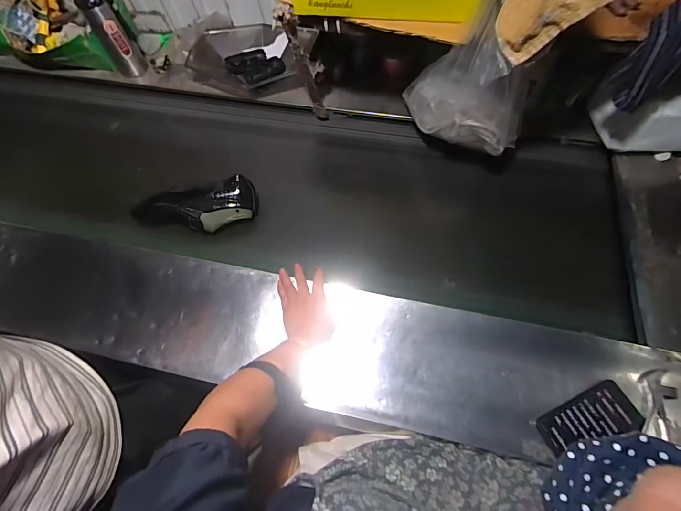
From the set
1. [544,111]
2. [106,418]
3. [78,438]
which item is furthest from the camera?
[544,111]

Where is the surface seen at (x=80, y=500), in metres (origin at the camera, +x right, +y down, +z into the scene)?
(-0.325, 0.306, 0.439)

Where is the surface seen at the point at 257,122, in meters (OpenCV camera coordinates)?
(-0.250, -0.400, 1.054)

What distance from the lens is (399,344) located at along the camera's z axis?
651 mm

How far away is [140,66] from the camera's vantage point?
3.261 feet

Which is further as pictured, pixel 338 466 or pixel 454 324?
pixel 454 324

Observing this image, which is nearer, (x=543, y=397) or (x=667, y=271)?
(x=543, y=397)

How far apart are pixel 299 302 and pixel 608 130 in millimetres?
800

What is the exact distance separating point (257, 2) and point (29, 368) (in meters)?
0.974

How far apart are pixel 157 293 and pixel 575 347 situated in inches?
31.46

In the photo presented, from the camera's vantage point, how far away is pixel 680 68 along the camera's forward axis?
58.8 cm

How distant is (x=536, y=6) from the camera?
482 millimetres

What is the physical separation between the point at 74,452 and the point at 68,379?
100 millimetres

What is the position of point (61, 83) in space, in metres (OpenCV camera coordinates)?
(-0.972, -0.598, 1.226)

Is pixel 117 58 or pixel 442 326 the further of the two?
pixel 117 58

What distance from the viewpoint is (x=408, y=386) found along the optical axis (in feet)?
2.026

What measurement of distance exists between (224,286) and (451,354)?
450 mm

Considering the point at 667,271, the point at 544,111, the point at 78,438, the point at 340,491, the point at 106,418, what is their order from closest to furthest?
the point at 340,491 < the point at 78,438 < the point at 106,418 < the point at 667,271 < the point at 544,111

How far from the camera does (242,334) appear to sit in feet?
2.175

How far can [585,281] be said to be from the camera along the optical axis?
74.9 cm

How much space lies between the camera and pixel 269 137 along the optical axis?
1032 mm

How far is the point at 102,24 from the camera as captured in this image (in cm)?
87.3

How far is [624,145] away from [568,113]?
0.140m
